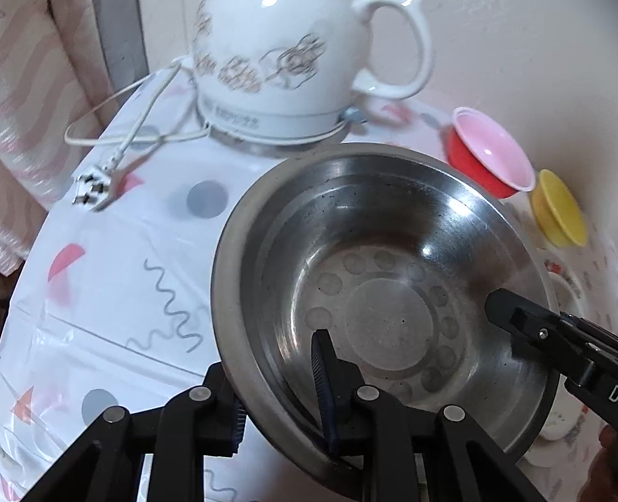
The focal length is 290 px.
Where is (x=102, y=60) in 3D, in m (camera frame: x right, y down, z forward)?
(-0.262, -0.259, 0.240)

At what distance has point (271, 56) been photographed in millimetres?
155

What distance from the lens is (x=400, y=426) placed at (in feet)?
0.203

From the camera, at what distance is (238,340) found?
0.086m

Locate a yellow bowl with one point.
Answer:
[559,207]

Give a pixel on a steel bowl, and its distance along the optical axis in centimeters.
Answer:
(381, 305), 15.1 centimeters

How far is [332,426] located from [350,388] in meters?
0.015

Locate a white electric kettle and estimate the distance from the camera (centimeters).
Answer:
(283, 49), 15.1 centimeters

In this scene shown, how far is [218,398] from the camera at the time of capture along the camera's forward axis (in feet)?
0.248

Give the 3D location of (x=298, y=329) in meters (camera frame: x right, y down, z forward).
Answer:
(-0.005, 0.039, 0.139)

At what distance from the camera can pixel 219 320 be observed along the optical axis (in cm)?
8.9

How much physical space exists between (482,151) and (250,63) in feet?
0.935

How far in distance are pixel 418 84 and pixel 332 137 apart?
0.102 metres

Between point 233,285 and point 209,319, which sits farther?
point 209,319

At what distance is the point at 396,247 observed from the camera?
16.7cm

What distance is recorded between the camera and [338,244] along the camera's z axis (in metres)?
0.159

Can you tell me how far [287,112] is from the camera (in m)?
0.196

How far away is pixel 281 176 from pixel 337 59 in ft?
0.370

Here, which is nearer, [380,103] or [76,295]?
[76,295]

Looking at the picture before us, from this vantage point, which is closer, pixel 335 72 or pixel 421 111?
pixel 335 72

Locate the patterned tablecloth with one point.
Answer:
[120, 264]
